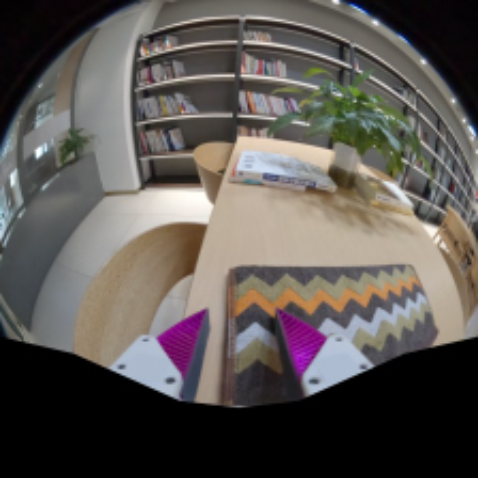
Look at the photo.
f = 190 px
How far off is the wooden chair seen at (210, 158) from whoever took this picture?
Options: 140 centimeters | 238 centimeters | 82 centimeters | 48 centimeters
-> 82 centimeters
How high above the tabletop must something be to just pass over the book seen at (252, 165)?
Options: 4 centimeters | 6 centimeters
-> 4 centimeters
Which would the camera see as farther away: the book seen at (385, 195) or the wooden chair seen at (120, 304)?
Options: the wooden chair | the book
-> the book
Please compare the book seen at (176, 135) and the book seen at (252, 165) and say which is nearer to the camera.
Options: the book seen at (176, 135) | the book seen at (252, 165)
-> the book seen at (252, 165)
